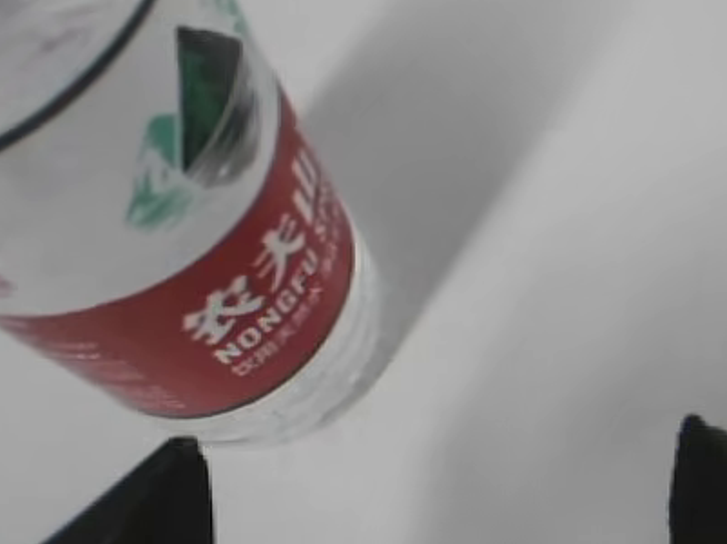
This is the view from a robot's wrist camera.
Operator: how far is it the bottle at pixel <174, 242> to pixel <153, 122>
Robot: 0.021 m.
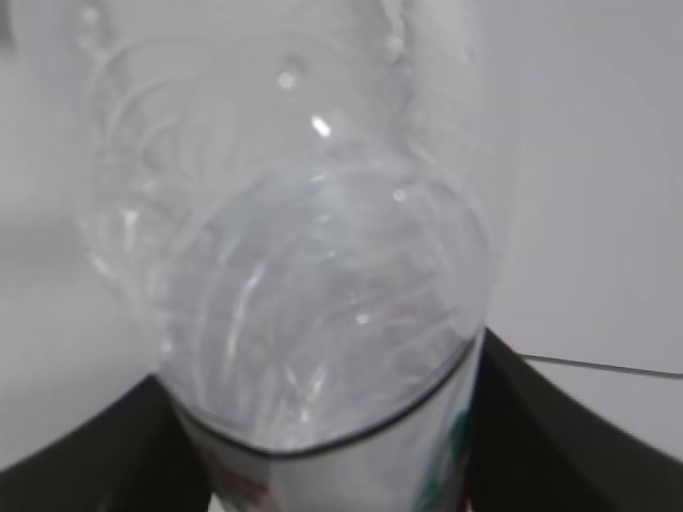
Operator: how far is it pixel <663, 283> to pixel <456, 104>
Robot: 0.157 m.
